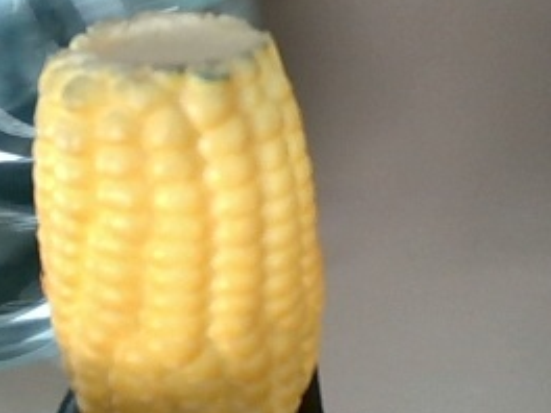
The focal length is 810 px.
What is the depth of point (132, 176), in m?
0.106
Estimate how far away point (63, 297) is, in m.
0.116
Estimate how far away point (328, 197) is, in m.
0.424
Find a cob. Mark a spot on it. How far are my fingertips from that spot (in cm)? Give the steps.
Where the fingertips would meet: pixel (206, 386), depth ≈ 16.4 cm
Cob: pixel (178, 236), depth ≈ 10.8 cm
Ahead = object depth − fingertip depth = 10.8 − 16.4 = -5.6 cm
Right of the fingertips ≈ 0.0 cm
Down from the fingertips ≈ -4.1 cm
Total distance = √(ahead² + right² + down²) = √((-5.6)² + 0.0² + (-4.1)²) = 6.9 cm
